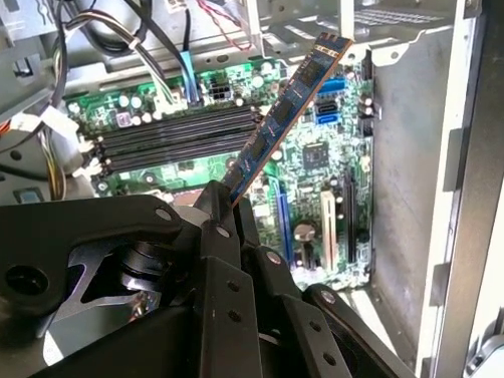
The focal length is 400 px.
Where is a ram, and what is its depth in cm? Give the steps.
Pixel: (284, 116)
Edge pixels: (230, 195), (338, 36)
Span in pixels = √((338 - 230)² + (195 - 36)²) = 192 px
Physical span ≈ 6.6 cm
Distance from the camera = focal length · physical span / span in pixels = 400 · 6.6 / 192 = 13.8 cm
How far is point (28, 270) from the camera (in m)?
0.074
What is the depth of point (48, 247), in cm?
8.1
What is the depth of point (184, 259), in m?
0.114
